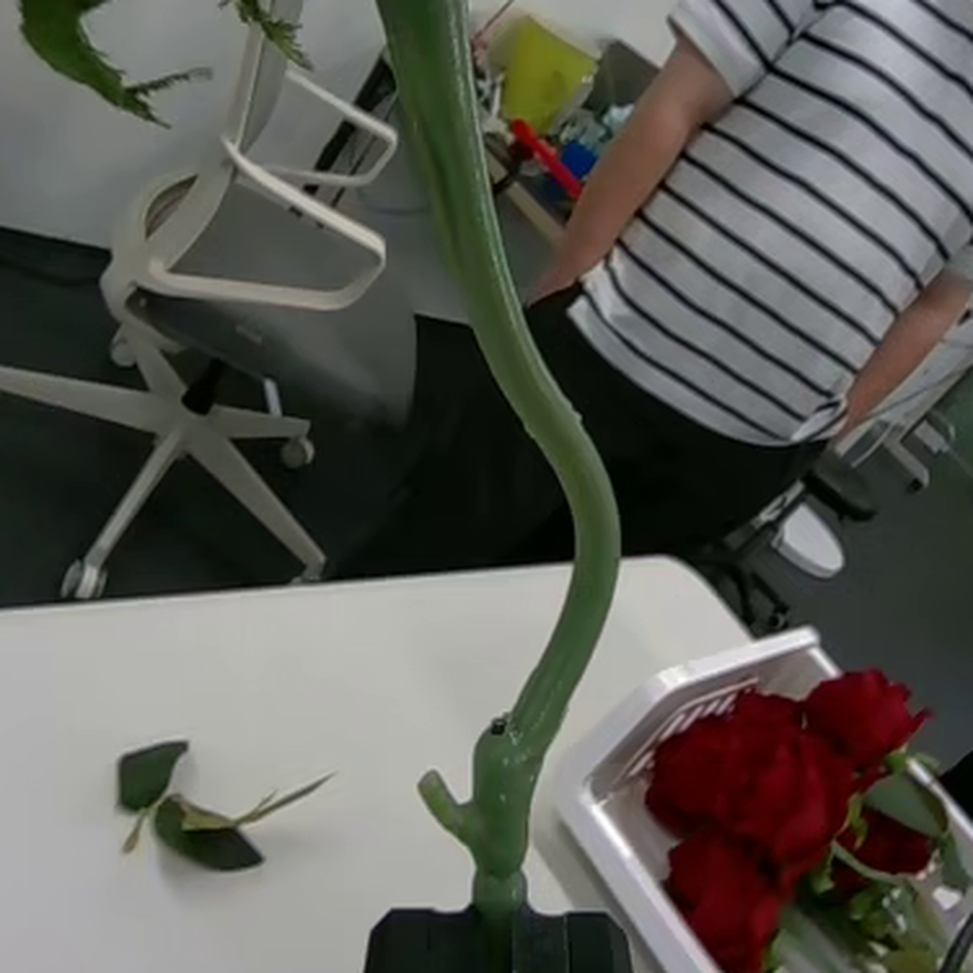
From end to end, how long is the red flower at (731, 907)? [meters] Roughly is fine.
0.08
